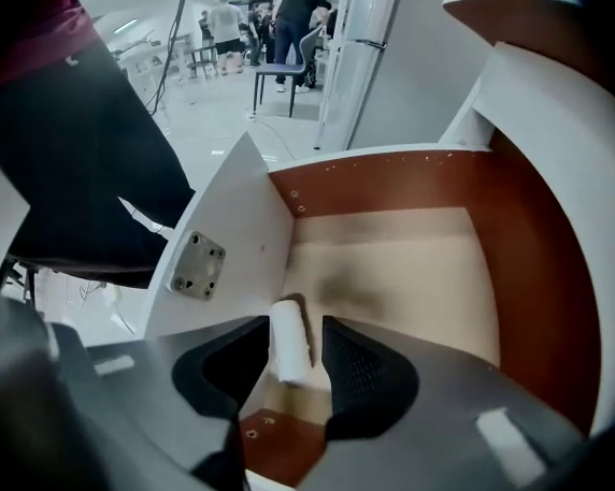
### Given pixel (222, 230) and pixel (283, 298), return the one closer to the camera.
Pixel (222, 230).

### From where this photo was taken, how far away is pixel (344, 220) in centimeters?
24.2 centimeters.

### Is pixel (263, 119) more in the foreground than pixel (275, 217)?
Nope.

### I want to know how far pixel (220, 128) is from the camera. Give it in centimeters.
115.8 centimeters.

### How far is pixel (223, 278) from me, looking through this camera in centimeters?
11.8 centimeters.

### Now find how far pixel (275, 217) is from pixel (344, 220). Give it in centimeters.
10.4 centimeters.

